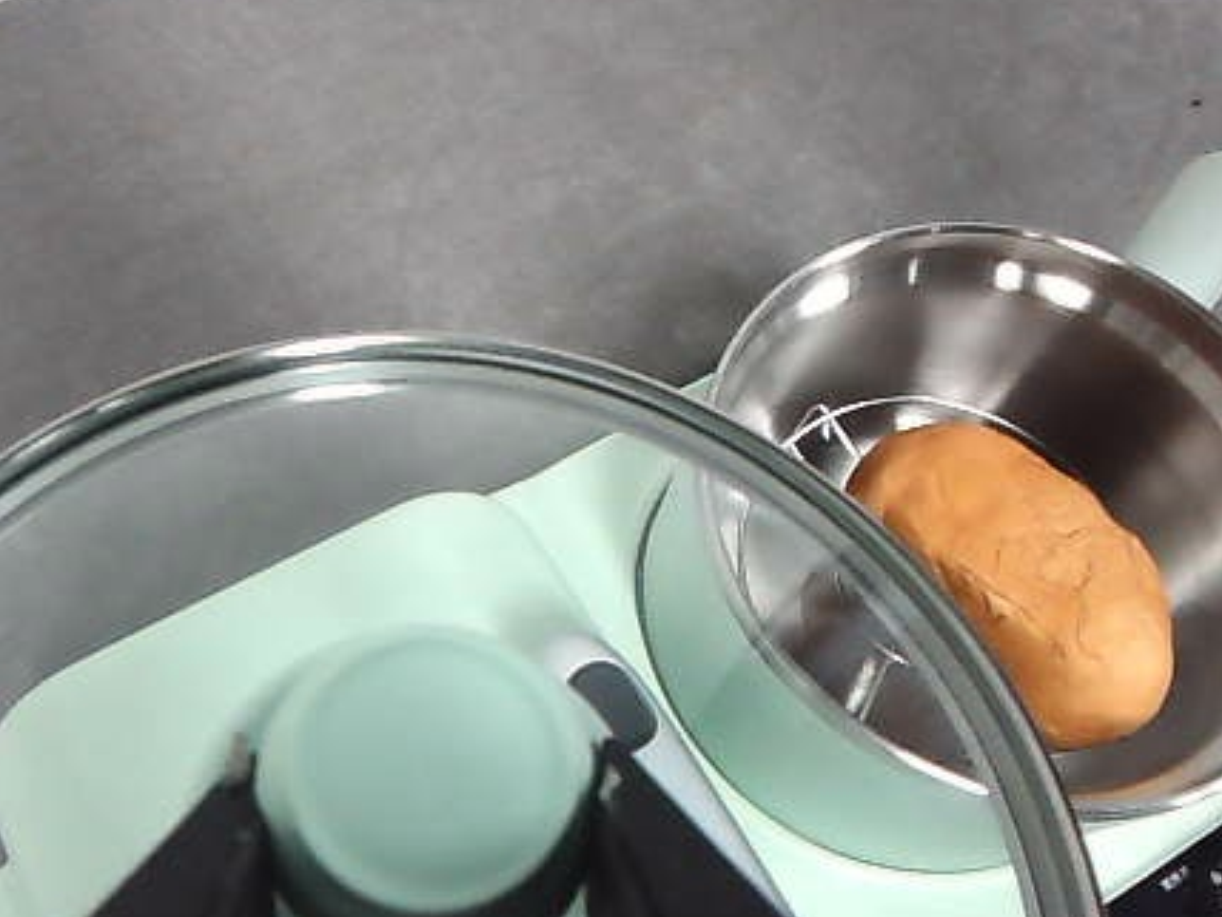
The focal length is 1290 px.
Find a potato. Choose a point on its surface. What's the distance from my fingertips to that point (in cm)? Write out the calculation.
Where the fingertips would meet: pixel (439, 793), depth ≈ 12.3 cm
Potato: pixel (1012, 573), depth ≈ 31.3 cm
Ahead = object depth - fingertip depth = 31.3 - 12.3 = 19.0 cm
Right of the fingertips ≈ 14.0 cm
Down from the fingertips ≈ -0.8 cm
Straight-line distance = sqrt(ahead^2 + right^2 + down^2) = sqrt(19.0^2 + 14.0^2 + (-0.8)^2) = 23.6 cm
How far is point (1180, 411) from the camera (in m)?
0.34
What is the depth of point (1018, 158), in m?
0.54
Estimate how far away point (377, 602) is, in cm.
35.9
